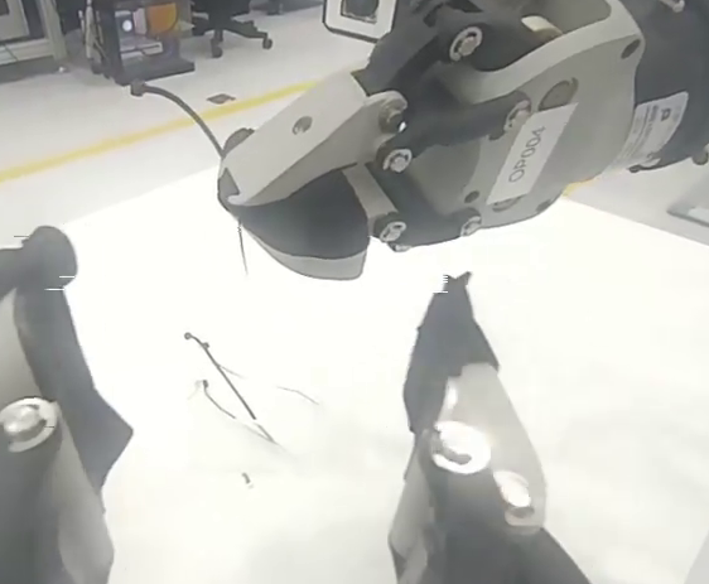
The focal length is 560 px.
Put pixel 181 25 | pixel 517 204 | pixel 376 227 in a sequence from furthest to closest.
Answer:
pixel 181 25 > pixel 517 204 > pixel 376 227

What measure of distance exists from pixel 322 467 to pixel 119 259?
309 mm

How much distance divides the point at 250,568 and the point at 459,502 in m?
0.268

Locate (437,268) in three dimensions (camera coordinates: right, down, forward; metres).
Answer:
(0.072, -0.022, 0.565)

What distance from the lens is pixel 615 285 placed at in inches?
22.26

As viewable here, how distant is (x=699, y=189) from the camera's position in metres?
2.306

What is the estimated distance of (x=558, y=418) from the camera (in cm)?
42.7

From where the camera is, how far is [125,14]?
2791 mm

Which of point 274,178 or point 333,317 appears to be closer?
point 274,178

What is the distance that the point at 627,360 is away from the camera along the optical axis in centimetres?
48.4

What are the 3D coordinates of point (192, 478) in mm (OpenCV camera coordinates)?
(-107, 120, 346)

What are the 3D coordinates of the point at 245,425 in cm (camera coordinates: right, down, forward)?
(-8.0, 9.4, 38.5)

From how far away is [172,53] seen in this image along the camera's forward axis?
119.69 inches

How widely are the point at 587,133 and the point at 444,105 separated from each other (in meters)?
0.053

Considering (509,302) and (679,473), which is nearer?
(679,473)

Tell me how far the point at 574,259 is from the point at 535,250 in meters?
0.035

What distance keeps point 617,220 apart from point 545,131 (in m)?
0.529

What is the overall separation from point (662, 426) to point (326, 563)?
258 mm

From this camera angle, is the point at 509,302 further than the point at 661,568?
Yes

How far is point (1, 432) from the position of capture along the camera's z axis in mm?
75

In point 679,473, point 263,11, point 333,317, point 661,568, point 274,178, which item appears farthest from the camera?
point 263,11

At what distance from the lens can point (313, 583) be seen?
12.01 inches

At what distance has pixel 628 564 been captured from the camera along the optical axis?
34.2cm
